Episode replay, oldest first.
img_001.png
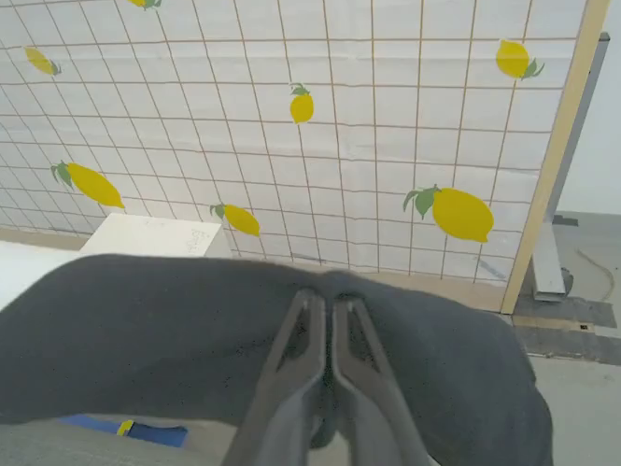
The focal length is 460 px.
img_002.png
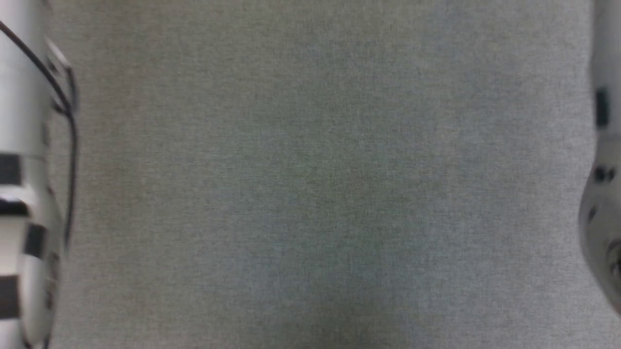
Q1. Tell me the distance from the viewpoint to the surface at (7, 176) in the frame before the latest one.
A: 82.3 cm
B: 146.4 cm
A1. A

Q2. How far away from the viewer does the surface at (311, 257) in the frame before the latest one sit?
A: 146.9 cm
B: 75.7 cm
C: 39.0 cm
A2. B

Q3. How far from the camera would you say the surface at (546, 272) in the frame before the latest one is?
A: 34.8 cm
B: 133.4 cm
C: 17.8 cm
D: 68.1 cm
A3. D

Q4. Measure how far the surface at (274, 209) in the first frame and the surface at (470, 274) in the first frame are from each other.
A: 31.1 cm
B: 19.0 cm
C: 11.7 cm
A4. A

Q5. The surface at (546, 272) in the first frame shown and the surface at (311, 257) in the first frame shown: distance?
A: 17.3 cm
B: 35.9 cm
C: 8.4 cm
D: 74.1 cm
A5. B

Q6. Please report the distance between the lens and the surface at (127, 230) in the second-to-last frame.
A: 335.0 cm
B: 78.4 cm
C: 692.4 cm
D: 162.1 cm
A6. B

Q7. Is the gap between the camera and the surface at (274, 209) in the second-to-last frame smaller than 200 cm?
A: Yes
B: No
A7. A

